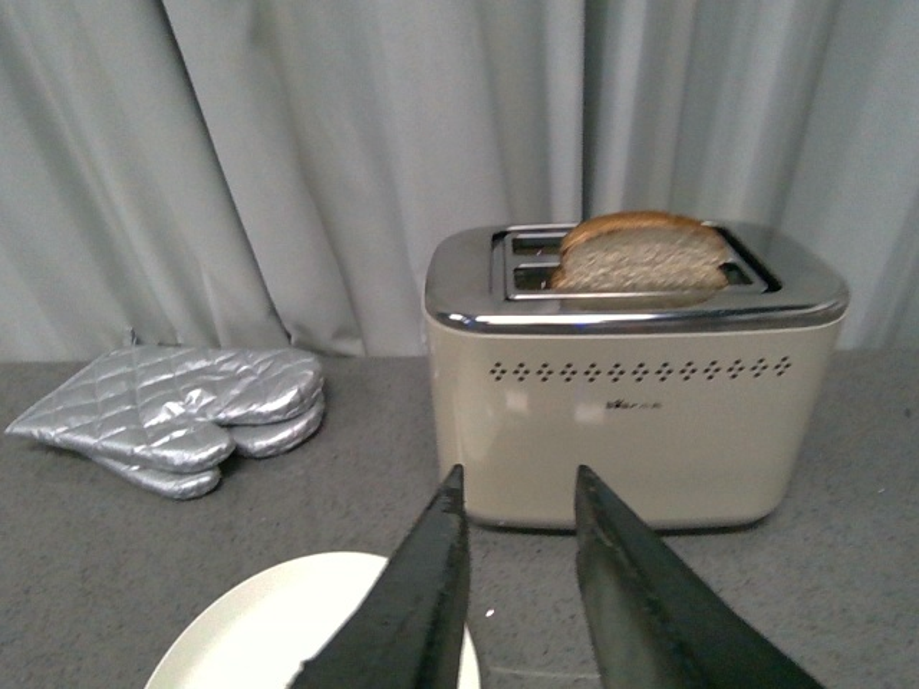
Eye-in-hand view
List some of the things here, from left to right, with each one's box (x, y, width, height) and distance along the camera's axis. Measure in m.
gray curtain: [0, 0, 919, 360]; 0.510 m
silver oven mitt: [7, 346, 316, 129]; 0.495 m
silver oven mitt: [90, 393, 235, 107]; 0.486 m
white plate: [146, 553, 334, 136]; 0.346 m
cream toaster: [425, 222, 424, 306]; 0.337 m
bread slice: [550, 211, 178, 82]; 0.330 m

